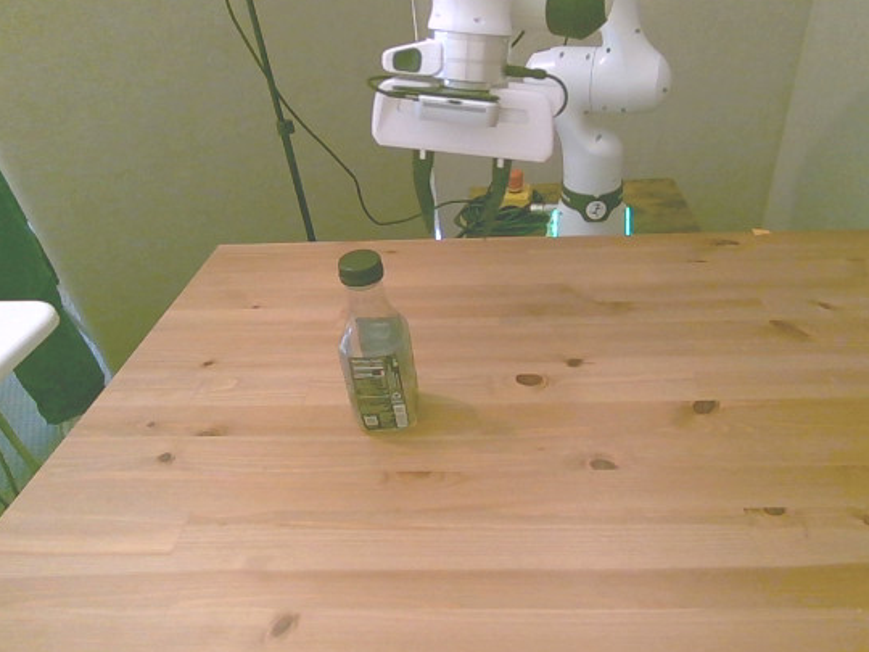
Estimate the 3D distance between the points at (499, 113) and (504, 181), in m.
0.074
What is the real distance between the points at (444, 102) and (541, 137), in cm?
10.9
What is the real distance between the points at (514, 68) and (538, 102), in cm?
4.4
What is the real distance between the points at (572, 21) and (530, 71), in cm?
7.0
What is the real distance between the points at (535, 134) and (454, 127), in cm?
8.7
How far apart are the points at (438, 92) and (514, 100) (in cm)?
8.0
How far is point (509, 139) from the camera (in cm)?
67.5
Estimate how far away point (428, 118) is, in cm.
67.7
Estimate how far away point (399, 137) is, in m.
0.688
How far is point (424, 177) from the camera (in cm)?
71.1
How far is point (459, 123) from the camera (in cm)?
67.5
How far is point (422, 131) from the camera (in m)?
0.683
